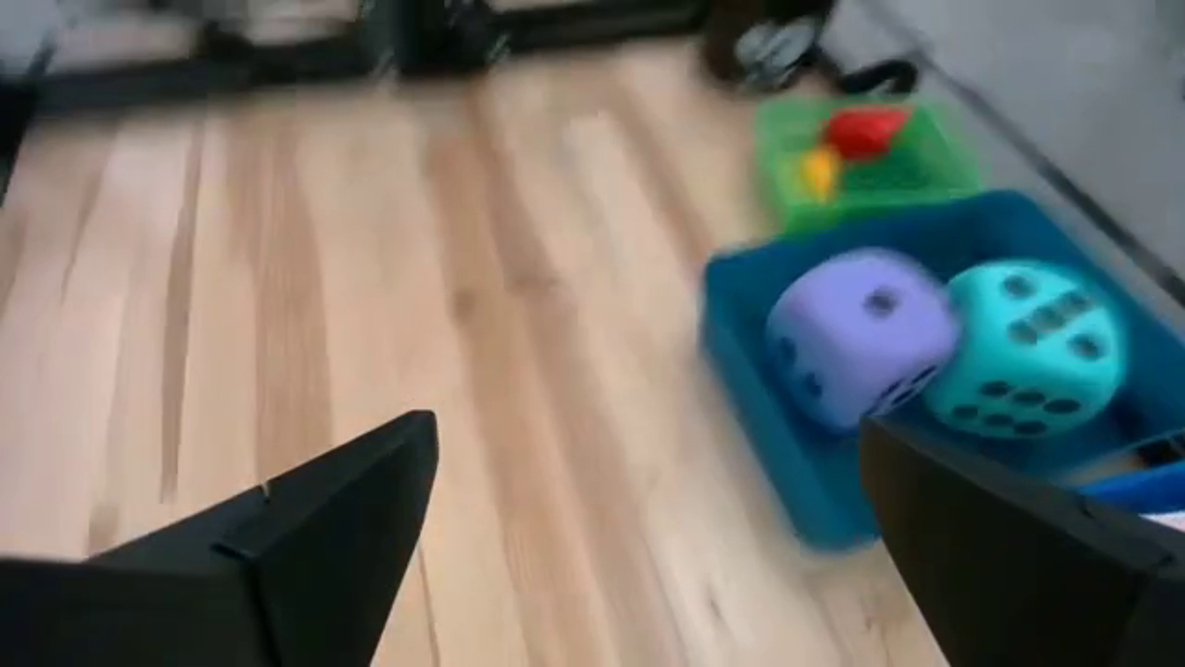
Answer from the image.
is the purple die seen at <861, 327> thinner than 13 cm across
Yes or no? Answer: yes
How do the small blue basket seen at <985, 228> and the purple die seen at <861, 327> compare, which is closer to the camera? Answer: purple die
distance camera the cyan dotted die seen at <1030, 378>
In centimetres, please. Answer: 33
